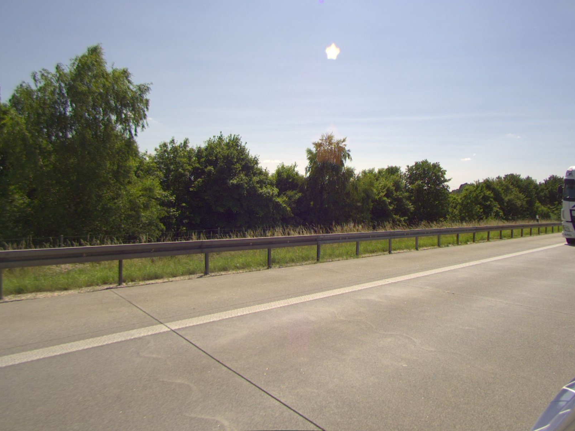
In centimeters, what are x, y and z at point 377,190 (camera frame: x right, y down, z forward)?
(1169, -309, 4605)

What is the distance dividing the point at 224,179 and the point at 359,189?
14.8 m

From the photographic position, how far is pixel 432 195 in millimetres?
55057

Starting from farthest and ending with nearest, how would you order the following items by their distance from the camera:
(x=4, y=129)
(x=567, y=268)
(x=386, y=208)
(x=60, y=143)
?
(x=386, y=208) → (x=60, y=143) → (x=4, y=129) → (x=567, y=268)

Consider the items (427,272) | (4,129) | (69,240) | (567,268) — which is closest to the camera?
(427,272)

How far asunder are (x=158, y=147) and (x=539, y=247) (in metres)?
31.2

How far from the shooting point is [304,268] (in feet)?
31.1

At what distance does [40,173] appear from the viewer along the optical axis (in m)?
18.0

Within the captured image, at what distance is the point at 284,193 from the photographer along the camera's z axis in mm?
37570

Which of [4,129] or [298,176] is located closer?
[4,129]

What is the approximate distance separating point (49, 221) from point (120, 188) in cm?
429

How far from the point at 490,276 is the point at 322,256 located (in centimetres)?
497

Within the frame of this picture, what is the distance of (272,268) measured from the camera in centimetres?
996

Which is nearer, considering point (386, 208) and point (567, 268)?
point (567, 268)

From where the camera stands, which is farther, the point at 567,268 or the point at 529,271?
the point at 567,268

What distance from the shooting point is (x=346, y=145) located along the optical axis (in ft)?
129

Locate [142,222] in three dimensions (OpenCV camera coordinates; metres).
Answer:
(-8.39, 0.39, 20.66)

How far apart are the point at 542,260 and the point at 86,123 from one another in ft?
69.1

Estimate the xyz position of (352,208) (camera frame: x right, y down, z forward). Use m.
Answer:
(7.23, -0.76, 39.75)

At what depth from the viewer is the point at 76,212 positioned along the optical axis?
813 inches

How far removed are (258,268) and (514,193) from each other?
84167mm

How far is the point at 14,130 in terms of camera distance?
16169 mm

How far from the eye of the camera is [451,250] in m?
13.9
